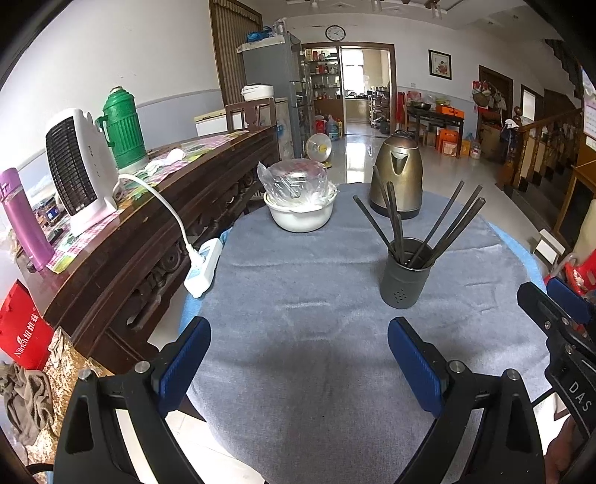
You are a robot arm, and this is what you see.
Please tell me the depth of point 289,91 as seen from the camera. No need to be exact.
228 centimetres
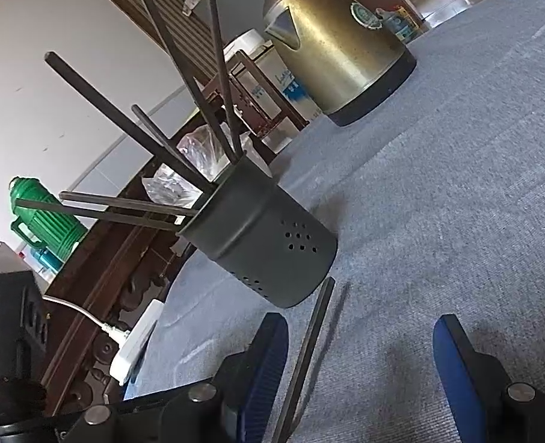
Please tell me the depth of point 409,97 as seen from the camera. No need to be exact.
38 centimetres
